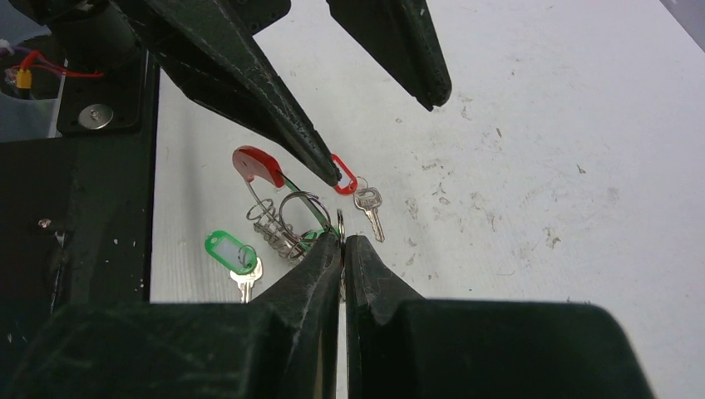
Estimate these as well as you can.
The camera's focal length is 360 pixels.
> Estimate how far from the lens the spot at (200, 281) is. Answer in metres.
Roughly 0.285 metres
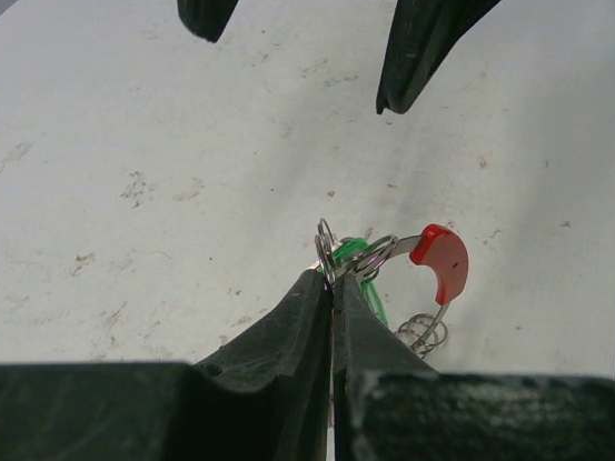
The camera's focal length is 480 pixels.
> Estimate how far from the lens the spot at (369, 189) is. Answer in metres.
Roughly 0.340 metres
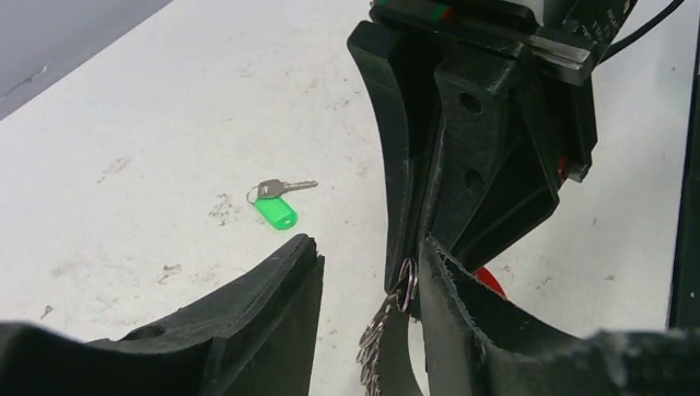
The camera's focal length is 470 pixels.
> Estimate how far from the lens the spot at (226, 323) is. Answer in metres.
Roughly 0.081 metres
